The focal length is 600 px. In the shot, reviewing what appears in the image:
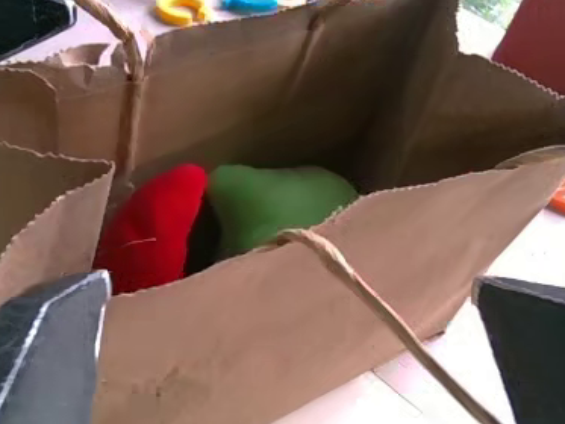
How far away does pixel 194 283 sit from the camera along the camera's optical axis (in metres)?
0.145

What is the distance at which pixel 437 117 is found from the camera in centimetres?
28.7

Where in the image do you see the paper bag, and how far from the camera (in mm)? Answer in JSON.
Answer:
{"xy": [267, 270], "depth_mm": 163}

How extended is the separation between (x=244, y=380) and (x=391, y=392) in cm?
10.1

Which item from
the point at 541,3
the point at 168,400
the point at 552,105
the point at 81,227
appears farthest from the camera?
the point at 541,3

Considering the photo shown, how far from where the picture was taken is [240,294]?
6.41 inches

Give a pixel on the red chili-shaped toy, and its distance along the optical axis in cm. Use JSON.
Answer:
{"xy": [155, 229], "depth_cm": 22.5}

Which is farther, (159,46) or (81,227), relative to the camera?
(159,46)

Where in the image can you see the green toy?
[276, 203]

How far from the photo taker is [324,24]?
256mm

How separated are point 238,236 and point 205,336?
68mm

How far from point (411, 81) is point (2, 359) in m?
0.259

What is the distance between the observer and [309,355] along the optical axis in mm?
228

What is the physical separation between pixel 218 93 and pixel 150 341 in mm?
119

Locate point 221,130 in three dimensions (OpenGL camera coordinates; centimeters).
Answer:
(-2.6, 3.5, -25.6)

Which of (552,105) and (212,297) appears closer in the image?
(212,297)

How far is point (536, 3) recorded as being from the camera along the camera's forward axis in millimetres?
504

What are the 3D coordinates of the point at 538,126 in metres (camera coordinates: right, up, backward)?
(0.110, 0.037, -0.265)

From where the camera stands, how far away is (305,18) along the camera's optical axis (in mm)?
248

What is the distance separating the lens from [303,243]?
0.160m
